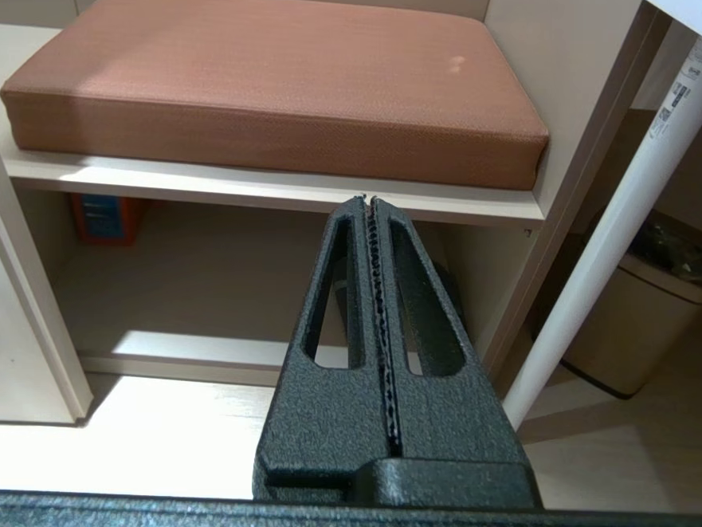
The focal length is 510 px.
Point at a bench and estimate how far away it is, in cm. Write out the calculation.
Pixel: (283, 88)
Endpoints: (26, 63), (532, 105)
Apparent size = √((532 - 26)² + (105 - 63)²) = 508 px
Physical size ≈ 67.6 cm
Distance from the camera = focal length · physical size / apparent size = 510 · 67.6 / 508 = 67.9 cm
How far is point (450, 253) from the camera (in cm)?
105.1
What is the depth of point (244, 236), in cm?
111.3
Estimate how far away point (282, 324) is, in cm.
95.8
